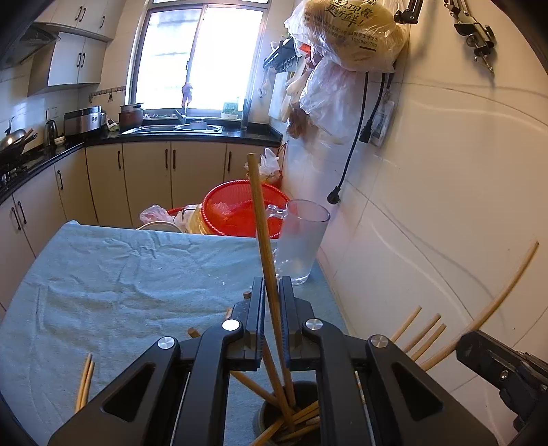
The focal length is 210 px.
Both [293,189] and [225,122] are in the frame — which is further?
[225,122]

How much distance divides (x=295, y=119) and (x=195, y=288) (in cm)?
80.6

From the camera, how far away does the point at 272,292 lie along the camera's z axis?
11.2cm

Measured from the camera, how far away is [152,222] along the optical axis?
754 millimetres

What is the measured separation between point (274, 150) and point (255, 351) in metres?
1.34

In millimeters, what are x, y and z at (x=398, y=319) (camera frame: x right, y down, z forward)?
(254, 182, 338)

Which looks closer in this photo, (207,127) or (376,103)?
(376,103)

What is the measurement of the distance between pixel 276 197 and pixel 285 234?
50.0cm

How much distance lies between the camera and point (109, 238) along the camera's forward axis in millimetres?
389

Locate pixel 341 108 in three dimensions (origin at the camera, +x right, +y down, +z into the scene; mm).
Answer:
(186, -321, 477)

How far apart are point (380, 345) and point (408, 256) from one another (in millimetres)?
354

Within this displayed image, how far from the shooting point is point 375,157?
438 mm

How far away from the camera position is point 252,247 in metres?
0.48

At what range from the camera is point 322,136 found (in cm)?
70.4

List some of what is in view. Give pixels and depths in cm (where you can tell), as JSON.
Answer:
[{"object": "empty clear glass mug", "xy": [301, 240]}, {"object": "dark round holder", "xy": [271, 412]}, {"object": "red plastic basket", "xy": [236, 209], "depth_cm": 88.5}, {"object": "wooden chopstick", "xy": [261, 220], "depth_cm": 10.7}, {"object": "blue-grey cloth", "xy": [120, 281], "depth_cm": 31.0}, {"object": "white tiled wall", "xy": [445, 206], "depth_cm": 25.7}]

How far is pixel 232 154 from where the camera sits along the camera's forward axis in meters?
1.27

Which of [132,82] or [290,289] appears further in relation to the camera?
[132,82]

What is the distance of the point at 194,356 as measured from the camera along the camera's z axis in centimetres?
6.3
